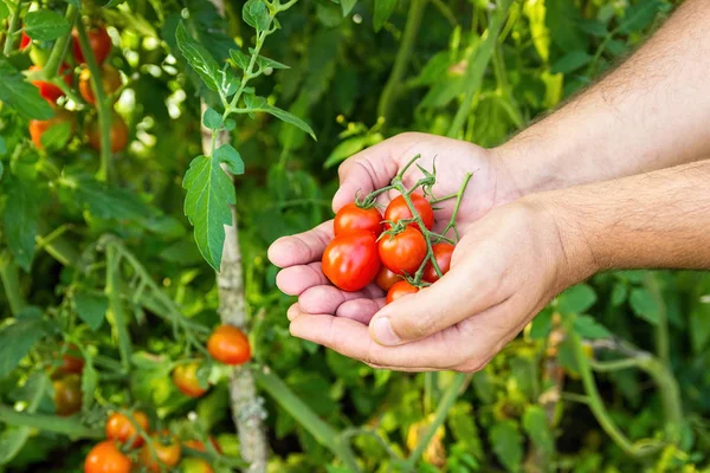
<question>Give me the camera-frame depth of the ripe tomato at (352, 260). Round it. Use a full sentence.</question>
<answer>From where the picture was taken, the ripe tomato at (352, 260) is about 27 inches away.</answer>
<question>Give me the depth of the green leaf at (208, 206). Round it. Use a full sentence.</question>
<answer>From where the picture was taken, the green leaf at (208, 206) is about 23 inches away.</answer>
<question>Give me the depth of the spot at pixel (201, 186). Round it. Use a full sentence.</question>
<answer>From where the picture was taken, the spot at pixel (201, 186) is about 23 inches away.</answer>
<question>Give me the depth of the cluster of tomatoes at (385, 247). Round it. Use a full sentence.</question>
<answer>From where the picture was taken, the cluster of tomatoes at (385, 247) is about 28 inches away.</answer>
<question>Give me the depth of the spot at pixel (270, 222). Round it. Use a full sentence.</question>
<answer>From where the picture was taken, the spot at pixel (270, 222) is about 33 inches away.</answer>
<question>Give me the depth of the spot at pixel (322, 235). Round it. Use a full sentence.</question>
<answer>From where the picture was taken, the spot at pixel (322, 235) is about 30 inches away.</answer>
